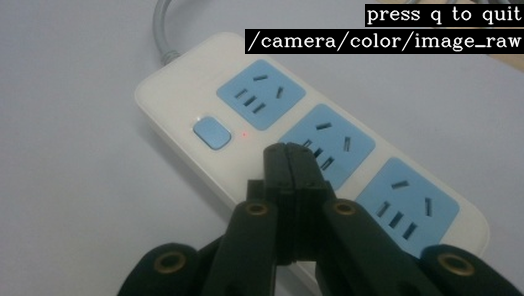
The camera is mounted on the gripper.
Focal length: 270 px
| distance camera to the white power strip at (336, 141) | 5 inches. |
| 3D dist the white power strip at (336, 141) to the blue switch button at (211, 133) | 2 inches. |
